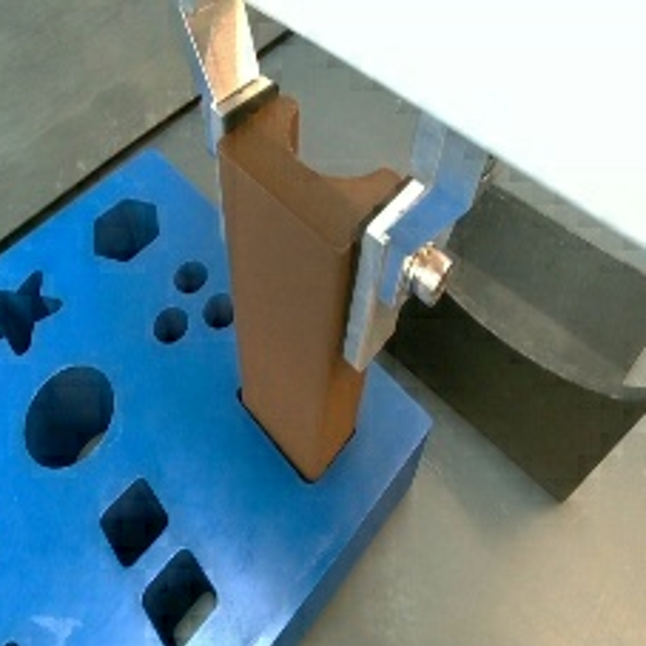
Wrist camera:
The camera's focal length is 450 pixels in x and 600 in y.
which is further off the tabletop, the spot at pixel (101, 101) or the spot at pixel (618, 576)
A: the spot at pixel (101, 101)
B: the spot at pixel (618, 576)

A: the spot at pixel (101, 101)

